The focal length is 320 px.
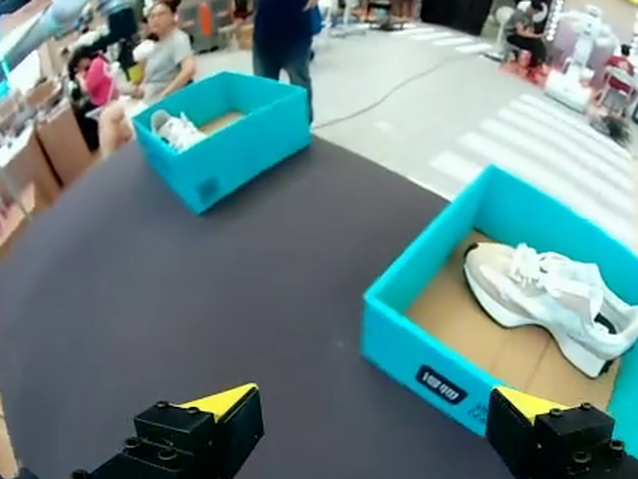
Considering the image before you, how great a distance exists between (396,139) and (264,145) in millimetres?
1787

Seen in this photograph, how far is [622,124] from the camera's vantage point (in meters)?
2.56

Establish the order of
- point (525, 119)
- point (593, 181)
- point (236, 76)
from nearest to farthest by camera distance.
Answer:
point (236, 76)
point (593, 181)
point (525, 119)

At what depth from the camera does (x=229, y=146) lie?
0.56 m

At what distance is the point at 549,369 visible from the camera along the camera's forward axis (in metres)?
0.32

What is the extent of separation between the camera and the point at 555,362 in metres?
0.33

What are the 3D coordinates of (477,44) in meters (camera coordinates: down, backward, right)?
(-3.732, -4.521, 2.678)

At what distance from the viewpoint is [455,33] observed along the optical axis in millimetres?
5005

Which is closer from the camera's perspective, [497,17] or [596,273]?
[596,273]

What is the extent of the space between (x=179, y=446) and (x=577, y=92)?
4.74 metres

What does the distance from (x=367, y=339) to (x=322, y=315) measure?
10.3 cm

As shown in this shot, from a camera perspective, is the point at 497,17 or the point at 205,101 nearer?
the point at 205,101

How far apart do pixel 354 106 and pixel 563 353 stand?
2628mm

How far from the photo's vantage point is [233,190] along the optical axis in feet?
2.08

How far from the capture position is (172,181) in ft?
2.06

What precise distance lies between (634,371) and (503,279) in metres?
0.26

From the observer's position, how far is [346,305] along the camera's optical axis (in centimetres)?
43.7

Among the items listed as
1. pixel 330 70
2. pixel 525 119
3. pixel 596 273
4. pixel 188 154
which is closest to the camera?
pixel 596 273

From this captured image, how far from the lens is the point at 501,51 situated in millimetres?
3723

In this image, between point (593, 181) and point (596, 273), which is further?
point (593, 181)

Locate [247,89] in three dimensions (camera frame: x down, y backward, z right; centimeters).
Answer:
(-40.2, -77.5, -20.4)

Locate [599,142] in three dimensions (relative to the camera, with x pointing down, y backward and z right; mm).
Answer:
(-1189, -2300, 2910)

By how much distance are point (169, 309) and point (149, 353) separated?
0.255 feet
